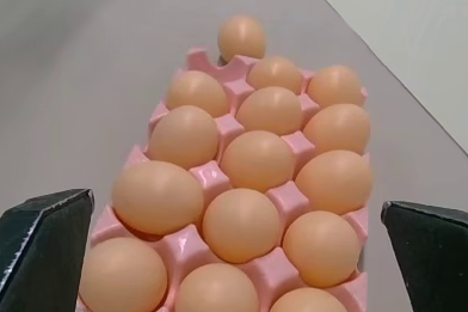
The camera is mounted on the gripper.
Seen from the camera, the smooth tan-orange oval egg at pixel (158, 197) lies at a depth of 9.3 in.
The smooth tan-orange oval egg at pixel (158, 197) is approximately 1.9 in in width.
